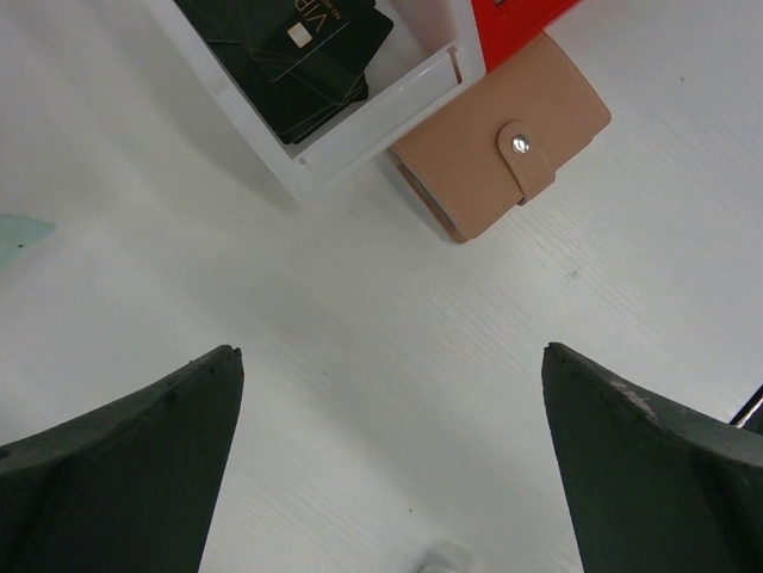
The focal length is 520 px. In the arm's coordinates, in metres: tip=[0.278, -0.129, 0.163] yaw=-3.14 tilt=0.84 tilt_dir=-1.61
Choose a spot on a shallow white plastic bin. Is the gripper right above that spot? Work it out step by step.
Shallow white plastic bin: at (411, 100)
Going straight down, the gripper lands at: (381, 307)
Gap right in the image ≈ 0.015 m
Gap up in the image ≈ 0.107 m
Image right, in the arm's axes = (cos(yaw), sin(yaw)) = (cos(-3.14), sin(-3.14)) = (-1.000, -0.002)
Image up, in the arm's axes = (-sin(yaw), cos(yaw)) = (0.002, -1.000)
Move = gap right × image right + gap up × image up = 0.015 × (-1.000, -0.002) + 0.107 × (0.002, -1.000) = (-0.015, -0.107) m
New position = tip + move = (0.278, -0.129) + (-0.015, -0.107) = (0.263, -0.236) m
Distance to move = √((-0.015)² + (-0.107)²) = 0.108 m
Lined up (within 0.02 m)? 0.108 ≥ 0.02, so no
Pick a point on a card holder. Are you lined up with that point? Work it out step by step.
Card holder: at (482, 155)
Going straight down, the gripper lands at: (381, 307)
Gap right in the image ≈ 0.054 m
Gap up in the image ≈ 0.083 m
Image right, in the arm's axes = (cos(yaw), sin(yaw)) = (cos(-3.14), sin(-3.14)) = (-1.000, -0.002)
Image up, in the arm's axes = (-sin(yaw), cos(yaw)) = (0.002, -1.000)
Move = gap right × image right + gap up × image up = 0.054 × (-1.000, -0.002) + 0.083 × (0.002, -1.000) = (-0.054, -0.083) m
New position = tip + move = (0.278, -0.129) + (-0.054, -0.083) = (0.224, -0.212) m
Distance to move = √((-0.054)² + (-0.083)²) = 0.099 m
Lined up (within 0.02 m)? 0.099 ≥ 0.02, so no
